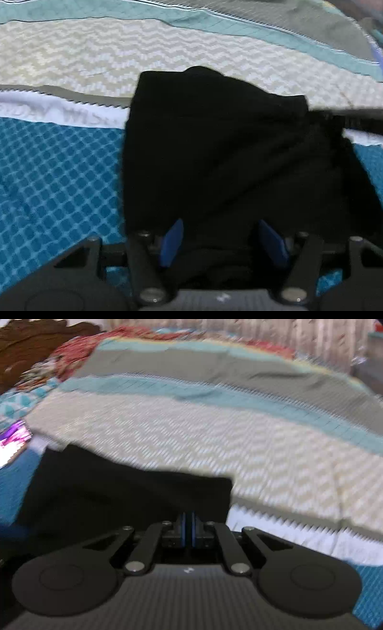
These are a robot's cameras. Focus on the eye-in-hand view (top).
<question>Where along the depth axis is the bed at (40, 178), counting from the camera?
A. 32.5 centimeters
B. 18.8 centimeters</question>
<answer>B. 18.8 centimeters</answer>
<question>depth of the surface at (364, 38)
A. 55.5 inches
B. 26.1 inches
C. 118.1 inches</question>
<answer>B. 26.1 inches</answer>
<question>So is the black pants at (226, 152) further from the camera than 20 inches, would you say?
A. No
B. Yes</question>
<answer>A. No</answer>
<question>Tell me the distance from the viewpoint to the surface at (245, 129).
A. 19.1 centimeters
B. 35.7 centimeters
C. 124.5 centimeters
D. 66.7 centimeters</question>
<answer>A. 19.1 centimeters</answer>
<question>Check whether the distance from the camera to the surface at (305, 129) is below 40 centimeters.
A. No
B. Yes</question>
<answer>B. Yes</answer>
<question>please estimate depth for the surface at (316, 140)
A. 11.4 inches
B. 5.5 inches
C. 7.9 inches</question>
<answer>C. 7.9 inches</answer>
